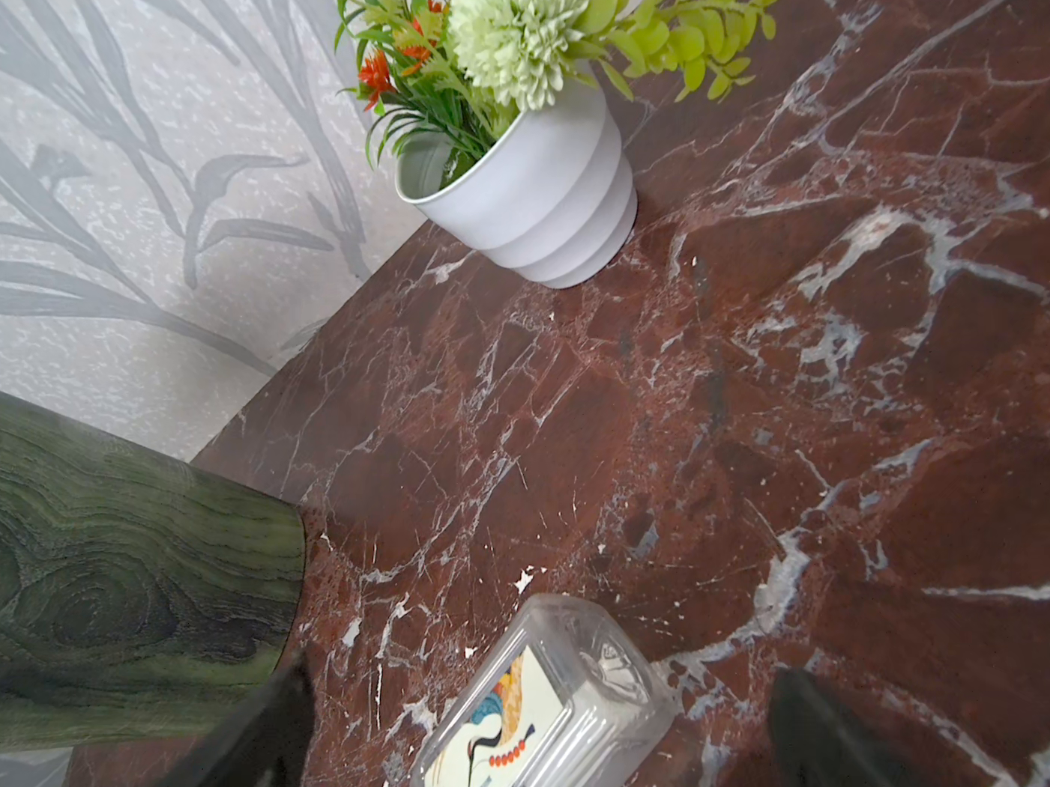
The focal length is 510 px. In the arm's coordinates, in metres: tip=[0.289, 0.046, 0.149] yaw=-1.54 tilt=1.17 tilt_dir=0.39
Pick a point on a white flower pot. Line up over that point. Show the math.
White flower pot: pixel (539, 205)
Going straight down, the gripper lands at: (770, 717)
Offset right in the picture ≈ -0.041 m
Offset up in the picture ≈ 0.224 m
Picture right, in the arm's axes = (cos(yaw), sin(yaw)) = (cos(-1.54), sin(-1.54)) = (0.031, -1.000)
Picture up, in the arm's axes = (-sin(yaw), cos(yaw)) = (1.000, 0.031)
Move = offset right × picture right + offset up × picture up = -0.041 × (0.031, -1.000) + 0.224 × (1.000, 0.031) = (0.223, 0.048) m
Goal = tip + move = (0.289, 0.046) + (0.223, 0.048) = (0.512, 0.094) m
Length of the move = √(0.223² + 0.048²) = 0.228 m
Lined up before moving (within 0.02 m)? 0.228 ≥ 0.02, so no
